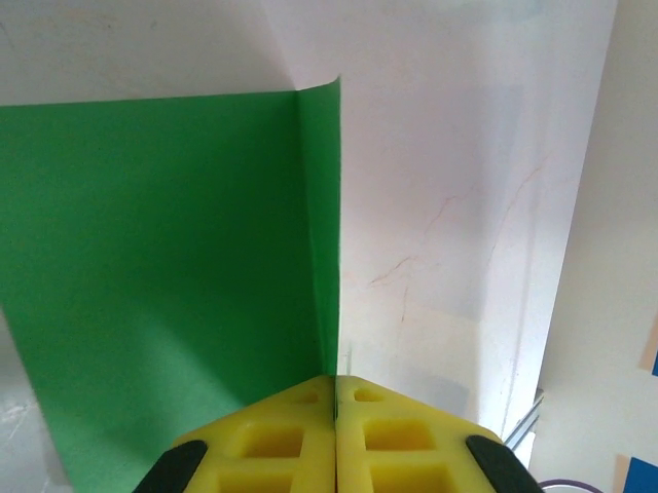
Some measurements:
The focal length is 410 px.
Q: Along the gripper's forward direction, how far do the fingertips have left to the paper at x=176, y=247?
A: 1.3 inches
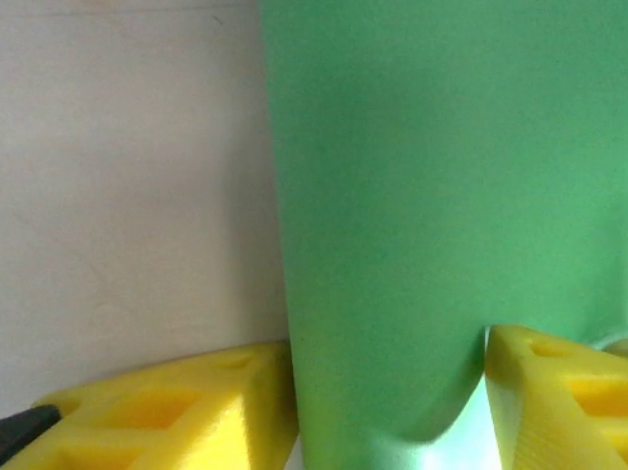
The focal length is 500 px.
Q: Along the gripper's forward direction, how far do the fingertips have left to the strip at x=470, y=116?
A: 0.3 inches
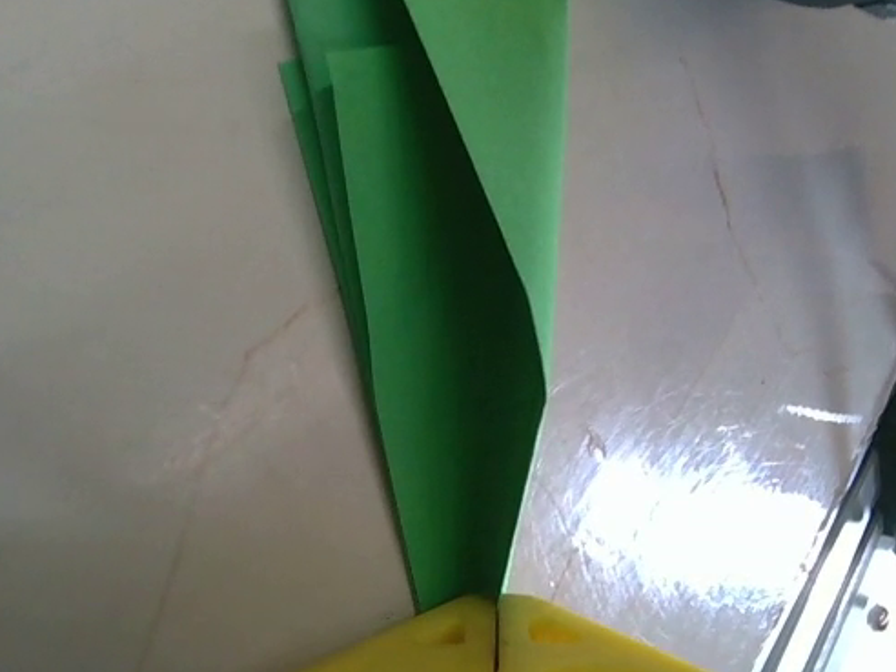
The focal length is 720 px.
Q: Along the gripper's forward direction, how far do the fingertips have left to the paper at x=447, y=299?
A: 0.4 inches
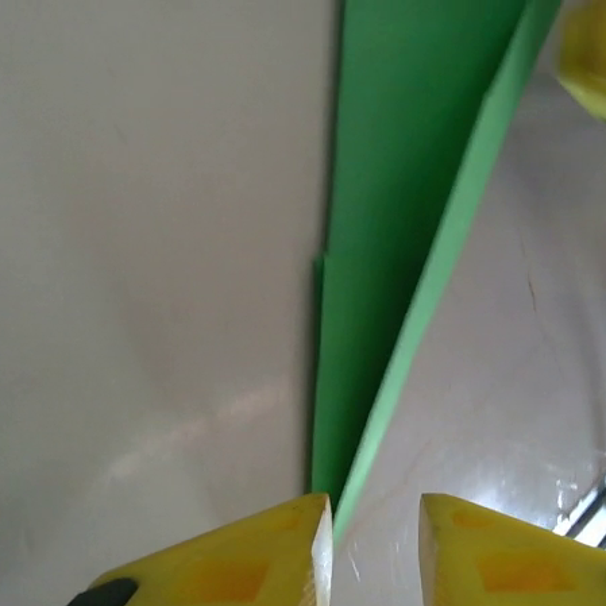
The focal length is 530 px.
Q: Along the gripper's forward direction, how far do the fingertips have left to the paper plane at x=406, y=230?
A: 3.4 inches
